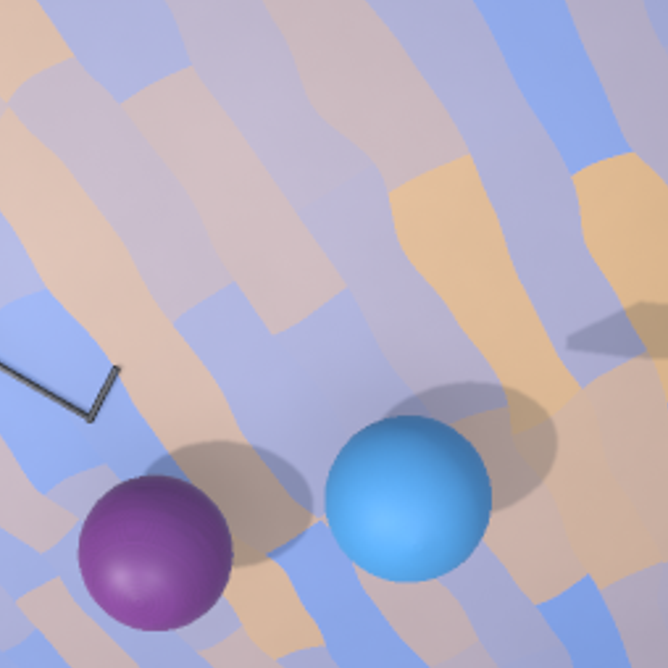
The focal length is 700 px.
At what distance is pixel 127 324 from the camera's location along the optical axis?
28.1 cm

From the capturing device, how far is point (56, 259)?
27.1 cm

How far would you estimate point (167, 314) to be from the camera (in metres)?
0.280

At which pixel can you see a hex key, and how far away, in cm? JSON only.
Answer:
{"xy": [38, 387], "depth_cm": 28.5}

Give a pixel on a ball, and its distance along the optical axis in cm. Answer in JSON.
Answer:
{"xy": [408, 498], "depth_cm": 23.7}

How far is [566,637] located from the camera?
1.101 ft

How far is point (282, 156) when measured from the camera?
0.858 ft

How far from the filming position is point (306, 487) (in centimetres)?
30.5
